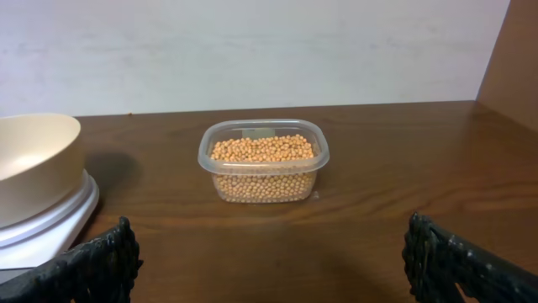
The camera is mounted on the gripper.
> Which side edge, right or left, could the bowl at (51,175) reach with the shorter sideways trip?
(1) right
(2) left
2
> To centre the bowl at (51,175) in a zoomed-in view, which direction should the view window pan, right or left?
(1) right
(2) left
2
